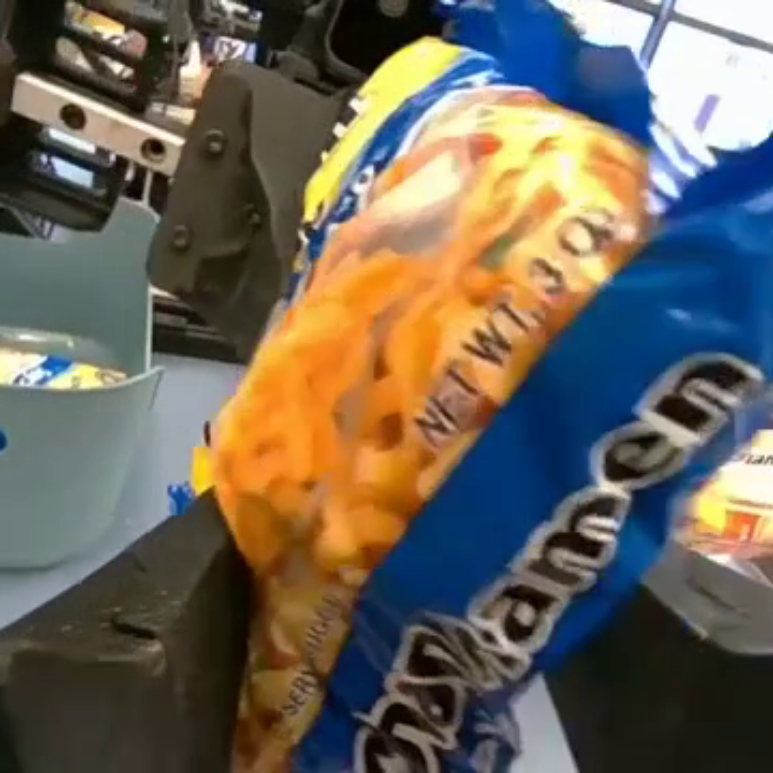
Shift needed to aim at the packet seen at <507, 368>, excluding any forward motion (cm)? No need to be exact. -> You'd go 1 centimetre to the right and 3 centimetres up.
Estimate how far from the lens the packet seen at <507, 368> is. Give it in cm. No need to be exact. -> About 6 centimetres from the camera.
